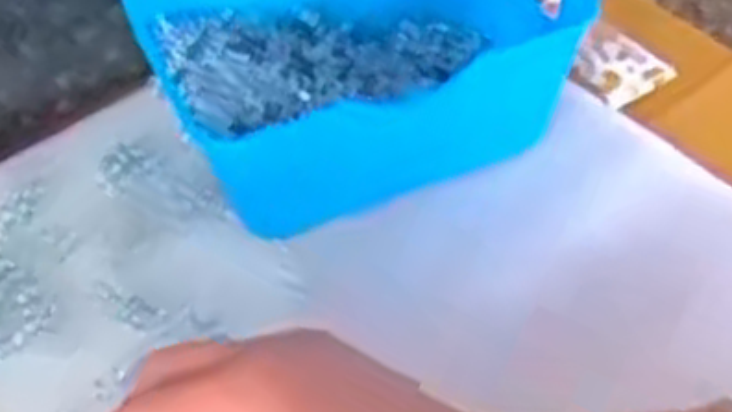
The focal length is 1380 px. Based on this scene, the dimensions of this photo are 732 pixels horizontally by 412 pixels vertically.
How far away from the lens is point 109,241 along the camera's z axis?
502 millimetres

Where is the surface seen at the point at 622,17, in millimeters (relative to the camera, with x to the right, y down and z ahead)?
(106, -78, 572)

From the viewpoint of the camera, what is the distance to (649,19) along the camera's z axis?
57.5 centimetres

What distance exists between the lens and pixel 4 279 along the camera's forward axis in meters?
0.492

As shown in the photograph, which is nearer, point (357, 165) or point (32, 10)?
point (357, 165)

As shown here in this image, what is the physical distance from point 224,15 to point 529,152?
0.125 meters

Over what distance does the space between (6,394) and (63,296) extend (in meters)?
0.043

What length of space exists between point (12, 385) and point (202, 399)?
0.126m

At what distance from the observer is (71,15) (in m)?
0.539

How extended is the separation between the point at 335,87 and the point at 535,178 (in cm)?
8.1

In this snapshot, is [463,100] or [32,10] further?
[32,10]

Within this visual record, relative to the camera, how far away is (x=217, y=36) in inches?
20.09

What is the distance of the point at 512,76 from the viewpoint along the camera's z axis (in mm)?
476

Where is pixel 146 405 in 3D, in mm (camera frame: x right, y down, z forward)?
(-58, 53, 370)

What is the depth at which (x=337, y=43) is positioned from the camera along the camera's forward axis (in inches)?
21.08

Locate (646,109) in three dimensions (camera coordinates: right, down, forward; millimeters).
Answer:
(111, -38, 548)

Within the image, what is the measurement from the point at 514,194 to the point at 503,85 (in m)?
0.049

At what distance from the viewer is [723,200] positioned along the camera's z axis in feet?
1.634

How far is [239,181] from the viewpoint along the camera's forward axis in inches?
18.73

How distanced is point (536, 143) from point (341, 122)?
82mm
